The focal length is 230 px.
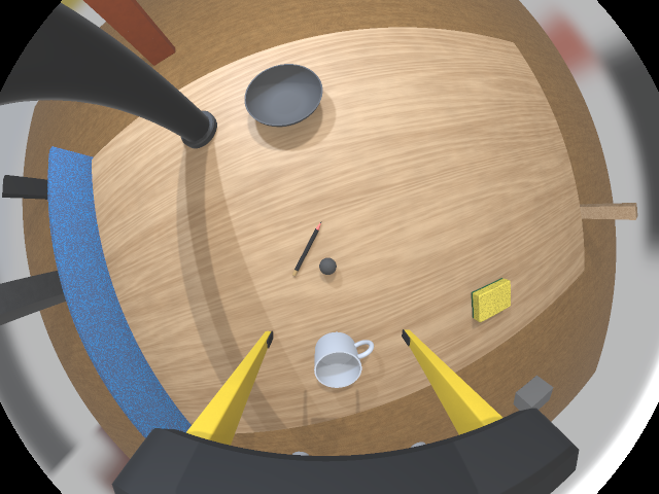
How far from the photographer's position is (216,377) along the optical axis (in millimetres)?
464

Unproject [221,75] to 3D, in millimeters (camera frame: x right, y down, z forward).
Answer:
(-263, -420, 399)

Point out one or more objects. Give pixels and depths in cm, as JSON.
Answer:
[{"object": "pen", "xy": [306, 249], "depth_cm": 43.6}, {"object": "ball", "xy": [327, 266], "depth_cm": 41.6}, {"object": "mug", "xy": [339, 363], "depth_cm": 46.6}, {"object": "sponge", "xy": [490, 300], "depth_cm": 43.7}, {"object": "bowl", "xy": [283, 95], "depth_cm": 40.9}]

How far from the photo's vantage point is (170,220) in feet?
1.40

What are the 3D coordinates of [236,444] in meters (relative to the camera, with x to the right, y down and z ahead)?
(-0.881, 1.864, 1.435)

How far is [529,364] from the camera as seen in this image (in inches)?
59.15

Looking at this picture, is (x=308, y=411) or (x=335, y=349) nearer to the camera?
(x=335, y=349)

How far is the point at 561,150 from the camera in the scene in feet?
1.47

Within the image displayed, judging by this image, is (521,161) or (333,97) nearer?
(333,97)

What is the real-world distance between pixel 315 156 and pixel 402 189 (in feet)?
0.62

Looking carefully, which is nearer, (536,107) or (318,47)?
(318,47)

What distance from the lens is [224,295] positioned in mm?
446

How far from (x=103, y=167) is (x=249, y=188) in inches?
20.49

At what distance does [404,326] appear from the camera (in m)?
0.47

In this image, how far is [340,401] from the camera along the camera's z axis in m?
0.48

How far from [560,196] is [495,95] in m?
0.40

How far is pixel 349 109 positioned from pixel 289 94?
0.443ft

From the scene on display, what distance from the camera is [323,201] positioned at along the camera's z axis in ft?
1.44
